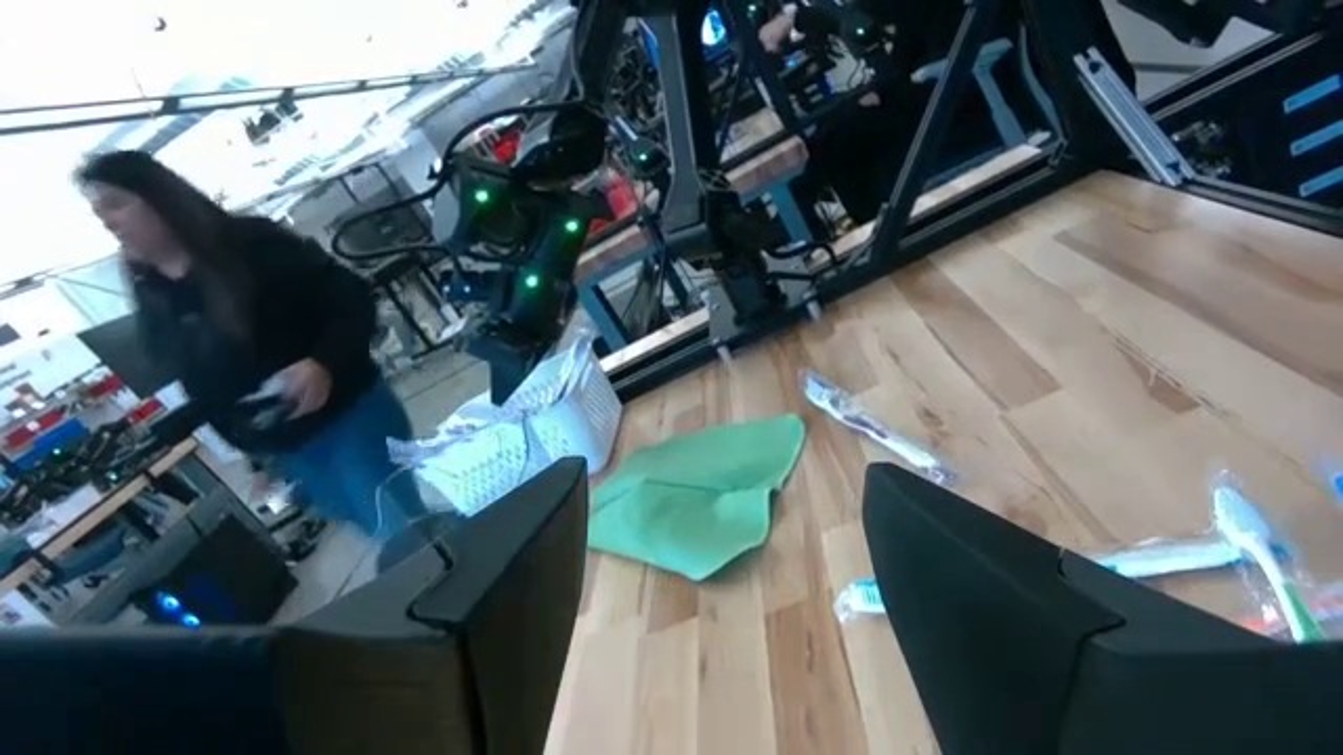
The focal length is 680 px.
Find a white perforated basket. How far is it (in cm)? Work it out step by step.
Location: (492, 462)
Endpoints: (458, 510), (609, 383)
Apparent size = √((609 - 458)² + (510 - 383)²) = 197 px
True size ≈ 20.2 cm
Depth = focal length · true size / apparent size = 680 · 20.2 / 197 = 69.7 cm
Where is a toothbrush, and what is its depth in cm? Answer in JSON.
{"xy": [1239, 521], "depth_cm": 27.8}
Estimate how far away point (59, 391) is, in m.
3.54
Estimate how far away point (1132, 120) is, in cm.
59.0
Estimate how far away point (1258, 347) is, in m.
0.38
